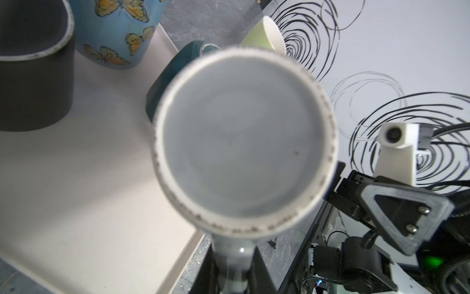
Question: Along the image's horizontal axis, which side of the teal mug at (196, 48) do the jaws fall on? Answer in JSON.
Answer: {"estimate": "right"}

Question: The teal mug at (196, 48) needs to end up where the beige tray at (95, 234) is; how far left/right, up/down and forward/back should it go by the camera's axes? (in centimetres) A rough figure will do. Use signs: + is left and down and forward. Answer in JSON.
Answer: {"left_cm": 10, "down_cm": 17, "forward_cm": 0}

